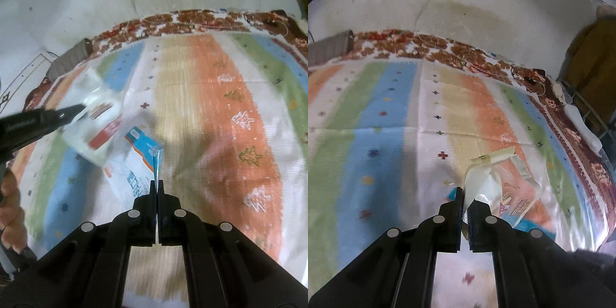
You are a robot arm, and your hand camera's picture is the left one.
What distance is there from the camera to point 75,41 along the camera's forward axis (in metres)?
0.84

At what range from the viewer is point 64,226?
22.1 centimetres

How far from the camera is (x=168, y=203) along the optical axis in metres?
0.09

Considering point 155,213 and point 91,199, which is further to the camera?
point 91,199

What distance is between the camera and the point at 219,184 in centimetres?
18.8

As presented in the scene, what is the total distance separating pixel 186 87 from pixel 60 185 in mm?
357

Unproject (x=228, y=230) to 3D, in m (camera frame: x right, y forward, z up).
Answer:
(0.039, 0.063, -0.040)

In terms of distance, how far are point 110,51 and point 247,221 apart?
0.88 metres

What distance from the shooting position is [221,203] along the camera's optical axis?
174 millimetres

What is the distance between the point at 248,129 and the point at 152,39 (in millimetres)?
603

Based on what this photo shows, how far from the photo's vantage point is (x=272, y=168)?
16.9cm

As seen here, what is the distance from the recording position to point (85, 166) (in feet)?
0.92

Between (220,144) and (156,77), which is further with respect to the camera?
(156,77)

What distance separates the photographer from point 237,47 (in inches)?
13.62

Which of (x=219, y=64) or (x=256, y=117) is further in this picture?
(x=219, y=64)

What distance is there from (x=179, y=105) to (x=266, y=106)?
181mm

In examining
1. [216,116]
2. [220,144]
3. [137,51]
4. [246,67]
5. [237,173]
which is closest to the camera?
[237,173]

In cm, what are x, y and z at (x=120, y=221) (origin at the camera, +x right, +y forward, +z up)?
(-1.8, 7.2, -3.7)

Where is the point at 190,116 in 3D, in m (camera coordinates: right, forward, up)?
(0.066, 0.260, 0.069)

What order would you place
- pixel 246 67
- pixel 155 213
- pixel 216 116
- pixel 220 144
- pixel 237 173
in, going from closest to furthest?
1. pixel 155 213
2. pixel 237 173
3. pixel 220 144
4. pixel 216 116
5. pixel 246 67

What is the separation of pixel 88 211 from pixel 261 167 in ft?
0.93

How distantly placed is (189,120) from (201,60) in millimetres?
232

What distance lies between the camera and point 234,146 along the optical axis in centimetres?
20.6
